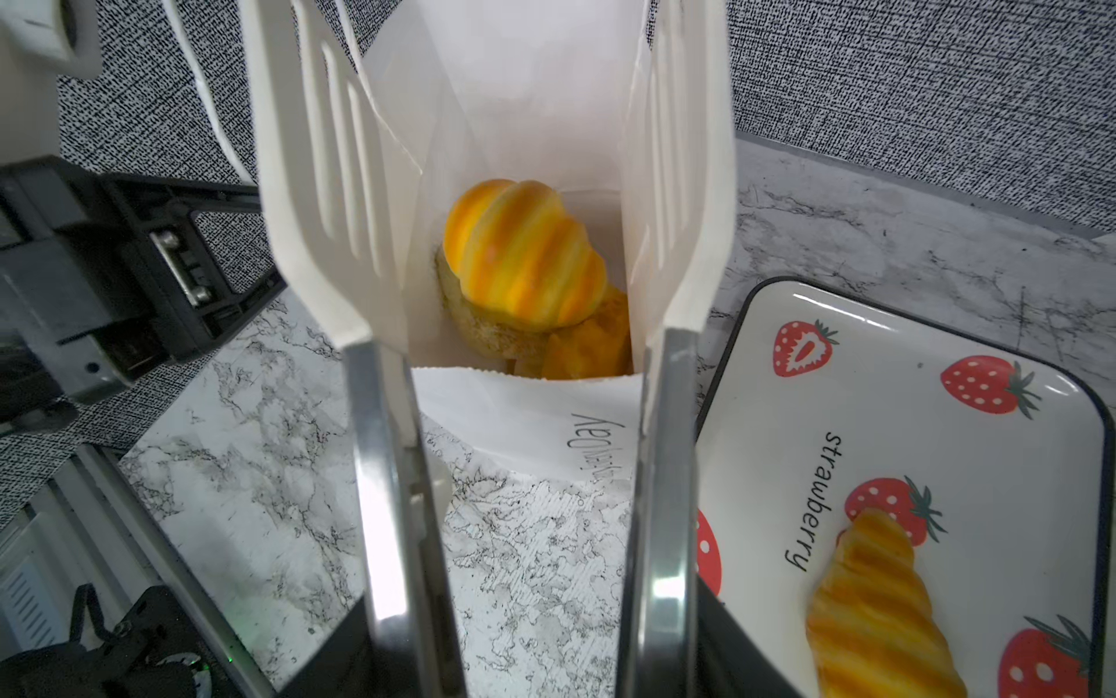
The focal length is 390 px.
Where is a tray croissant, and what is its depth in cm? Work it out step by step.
Position in the image: (875, 604)
Opposite edges: (809, 643), (929, 598)
Size in the image = sqrt((929 - 809)**2 + (643 - 598)**2) = 128 px
Real size ~ 8.1 cm
Distance = focal length * real size / size in the image = 390 * 8.1 / 128 = 24.7 cm
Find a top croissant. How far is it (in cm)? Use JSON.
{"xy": [525, 253], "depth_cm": 17.8}
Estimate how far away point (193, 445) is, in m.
0.438
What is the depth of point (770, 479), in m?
0.326
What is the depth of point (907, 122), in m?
0.418
